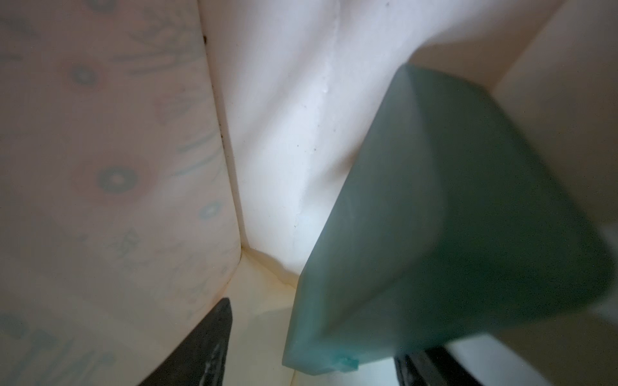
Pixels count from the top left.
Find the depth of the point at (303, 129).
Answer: Approximately 3.8 inches.
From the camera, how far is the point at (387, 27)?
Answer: Maybe 2.5 inches.
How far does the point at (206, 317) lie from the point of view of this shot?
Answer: Roughly 3.2 inches.
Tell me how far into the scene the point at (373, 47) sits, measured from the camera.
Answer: Approximately 2.6 inches.
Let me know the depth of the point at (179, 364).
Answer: Looks like 2.4 inches.
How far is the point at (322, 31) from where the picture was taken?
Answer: Roughly 2.7 inches from the viewpoint.
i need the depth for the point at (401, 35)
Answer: Its depth is about 2.5 inches.
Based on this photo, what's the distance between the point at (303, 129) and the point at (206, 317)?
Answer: Somewhere around 3.1 inches.
